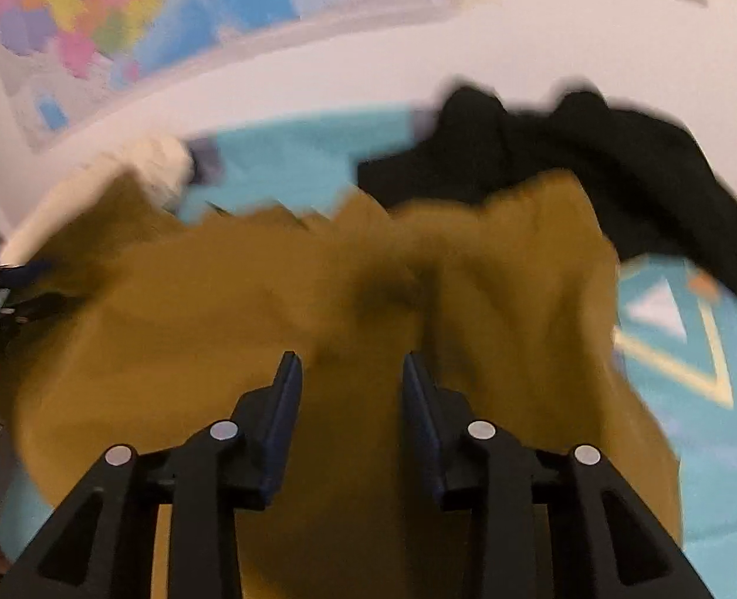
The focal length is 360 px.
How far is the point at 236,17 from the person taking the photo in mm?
276

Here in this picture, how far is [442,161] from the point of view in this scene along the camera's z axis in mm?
220

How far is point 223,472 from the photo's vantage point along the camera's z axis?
68 millimetres

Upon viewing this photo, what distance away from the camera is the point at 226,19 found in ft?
0.91

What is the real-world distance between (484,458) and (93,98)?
2.041ft

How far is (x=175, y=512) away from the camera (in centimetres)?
5.1

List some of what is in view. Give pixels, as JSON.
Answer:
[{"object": "black garment", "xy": [584, 170]}]

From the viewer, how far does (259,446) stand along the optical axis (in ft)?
0.25

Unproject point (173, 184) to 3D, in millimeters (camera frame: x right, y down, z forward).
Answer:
(-239, -140, 380)

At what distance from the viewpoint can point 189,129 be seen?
0.40 m

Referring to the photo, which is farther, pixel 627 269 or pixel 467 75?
pixel 467 75

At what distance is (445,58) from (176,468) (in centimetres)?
36.3

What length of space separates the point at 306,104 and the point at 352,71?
0.07 metres

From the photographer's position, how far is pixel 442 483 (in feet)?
0.22

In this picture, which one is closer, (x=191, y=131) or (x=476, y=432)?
(x=476, y=432)

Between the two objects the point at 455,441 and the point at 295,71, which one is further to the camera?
the point at 295,71

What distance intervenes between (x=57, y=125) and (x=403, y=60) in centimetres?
61.1

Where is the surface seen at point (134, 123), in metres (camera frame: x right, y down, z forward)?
(-0.339, -0.255, 0.395)
